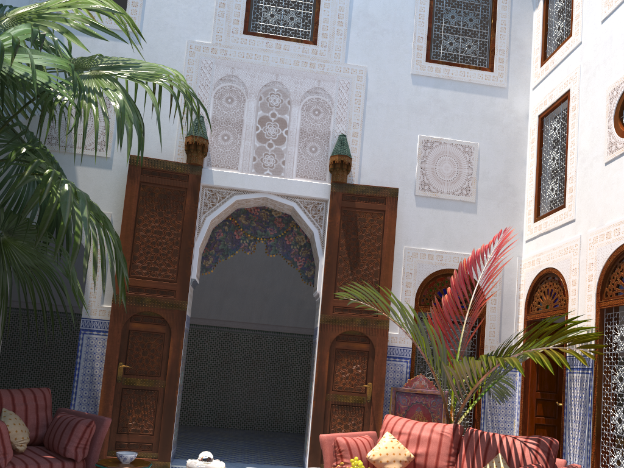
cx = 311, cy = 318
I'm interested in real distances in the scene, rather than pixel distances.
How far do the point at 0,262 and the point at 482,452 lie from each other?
12.2ft

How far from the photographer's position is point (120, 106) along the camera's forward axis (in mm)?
2964

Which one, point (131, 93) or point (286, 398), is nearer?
point (131, 93)

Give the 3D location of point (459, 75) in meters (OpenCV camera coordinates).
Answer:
(1.33, -2.19, 4.82)

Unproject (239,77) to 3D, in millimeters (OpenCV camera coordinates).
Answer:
(-624, -2063, 4577)

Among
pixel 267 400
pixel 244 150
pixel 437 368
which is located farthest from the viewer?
pixel 267 400

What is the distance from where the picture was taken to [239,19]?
4621 mm

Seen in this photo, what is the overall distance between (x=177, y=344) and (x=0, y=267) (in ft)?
4.81

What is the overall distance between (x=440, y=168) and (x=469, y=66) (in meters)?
1.02

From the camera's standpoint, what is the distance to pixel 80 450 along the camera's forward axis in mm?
3048

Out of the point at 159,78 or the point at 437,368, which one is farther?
the point at 437,368

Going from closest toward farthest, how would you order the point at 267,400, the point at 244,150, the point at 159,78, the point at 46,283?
the point at 159,78, the point at 46,283, the point at 244,150, the point at 267,400

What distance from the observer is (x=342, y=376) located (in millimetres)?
4377

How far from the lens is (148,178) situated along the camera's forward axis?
14.1 ft

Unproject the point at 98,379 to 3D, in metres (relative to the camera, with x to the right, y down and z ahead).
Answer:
(-1.69, 0.49, 4.22)

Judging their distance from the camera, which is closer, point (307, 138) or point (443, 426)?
point (443, 426)

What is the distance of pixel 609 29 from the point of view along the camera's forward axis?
3.81 m

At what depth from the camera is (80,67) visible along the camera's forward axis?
317 centimetres

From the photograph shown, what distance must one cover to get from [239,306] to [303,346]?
1.02 m

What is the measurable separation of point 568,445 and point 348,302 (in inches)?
74.8

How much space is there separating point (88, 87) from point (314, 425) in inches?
112

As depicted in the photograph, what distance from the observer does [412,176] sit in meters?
4.69

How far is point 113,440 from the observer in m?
4.10
